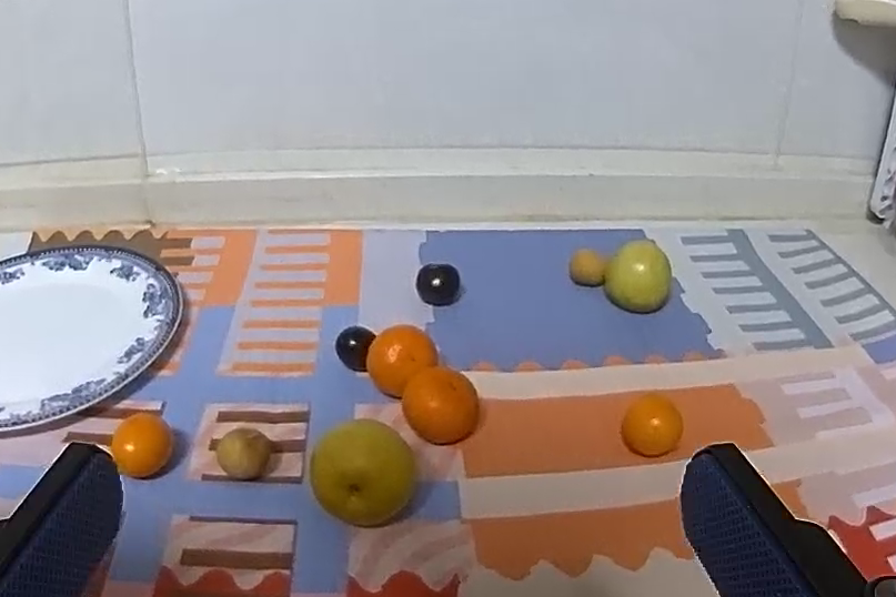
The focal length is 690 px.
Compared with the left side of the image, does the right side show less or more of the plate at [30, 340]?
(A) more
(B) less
B
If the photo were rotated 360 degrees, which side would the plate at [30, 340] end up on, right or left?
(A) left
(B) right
A
